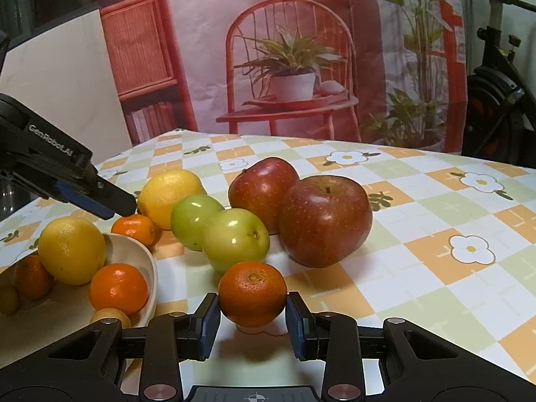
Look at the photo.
Along the camera's axes, how far is it from the green apple located at <235, 235> to the tangerine located at <251, 289> in each of left/right, up/down and forward/back? Measure in inches. Positive means right and up and forward.
0, -1, -3
Someone wants to drag the lemon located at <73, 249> to the tangerine. Do they drag it right or left in the picture?
right
In the robot's view, is the tangerine wider than 2 inches? Answer yes or no.
no
Left or right: which way does the plate located at <0, 338> travel to reach the green apple in this shot?
right
